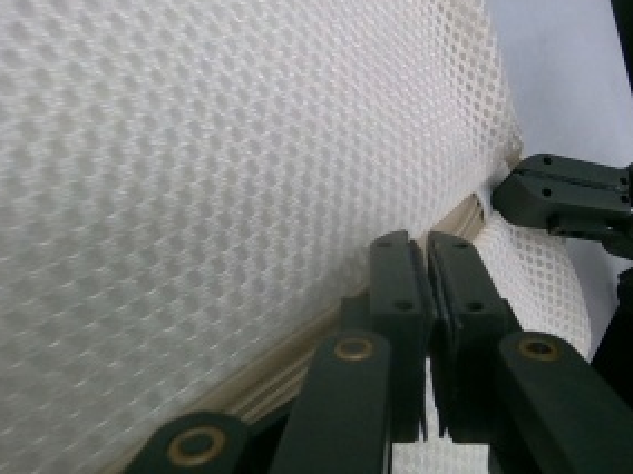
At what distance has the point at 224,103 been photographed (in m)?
0.10

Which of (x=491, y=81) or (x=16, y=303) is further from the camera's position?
(x=491, y=81)

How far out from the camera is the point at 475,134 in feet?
0.50

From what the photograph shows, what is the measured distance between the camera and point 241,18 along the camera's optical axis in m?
0.10

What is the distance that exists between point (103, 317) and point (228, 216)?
2.9 centimetres

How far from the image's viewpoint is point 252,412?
0.271 ft

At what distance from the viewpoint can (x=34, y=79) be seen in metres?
0.08

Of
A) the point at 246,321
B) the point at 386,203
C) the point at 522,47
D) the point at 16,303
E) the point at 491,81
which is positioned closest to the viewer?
the point at 16,303

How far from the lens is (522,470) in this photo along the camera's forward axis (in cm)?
6.3

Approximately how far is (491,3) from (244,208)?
5.68 inches

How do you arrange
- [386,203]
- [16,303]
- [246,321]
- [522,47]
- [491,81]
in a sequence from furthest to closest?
[522,47] > [491,81] > [386,203] > [246,321] > [16,303]

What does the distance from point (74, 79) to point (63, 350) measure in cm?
4.2

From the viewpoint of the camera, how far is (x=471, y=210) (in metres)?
0.16

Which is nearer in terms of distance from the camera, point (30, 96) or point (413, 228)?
point (30, 96)

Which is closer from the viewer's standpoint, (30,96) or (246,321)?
(30,96)

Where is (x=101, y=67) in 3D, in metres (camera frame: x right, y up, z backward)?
(-0.035, 0.028, -0.083)

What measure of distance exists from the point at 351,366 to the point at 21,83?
0.206 ft

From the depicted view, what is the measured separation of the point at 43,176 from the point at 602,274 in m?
0.26

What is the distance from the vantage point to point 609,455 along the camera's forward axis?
1.85 inches

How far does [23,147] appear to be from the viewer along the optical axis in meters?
0.07

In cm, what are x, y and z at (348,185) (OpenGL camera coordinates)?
(0.8, 1.3, -11.9)

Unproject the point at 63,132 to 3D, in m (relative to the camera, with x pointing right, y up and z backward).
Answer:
(-0.038, 0.016, -0.079)

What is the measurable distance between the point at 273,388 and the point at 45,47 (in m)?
0.07
